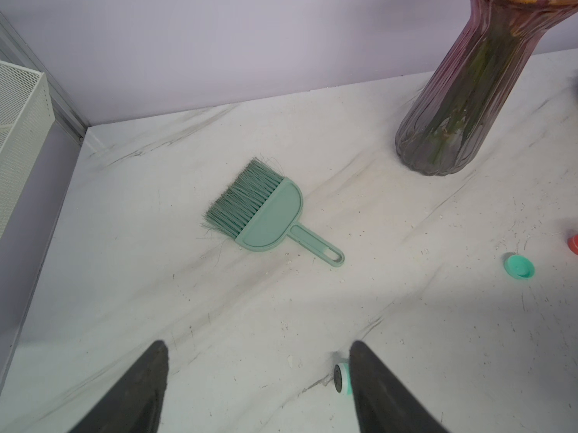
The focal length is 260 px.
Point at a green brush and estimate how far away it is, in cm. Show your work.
Position in the image: (255, 213)
Edges: (227, 189), (343, 261)
Span in the image = √((343 - 227)² + (261 - 189)²) = 137 px
Actual span ≈ 19.2 cm
Distance from the camera = focal length × actual span / span in the image = 260 × 19.2 / 137 = 36.4 cm
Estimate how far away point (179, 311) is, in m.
0.330
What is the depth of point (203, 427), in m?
0.271
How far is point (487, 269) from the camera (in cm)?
31.1
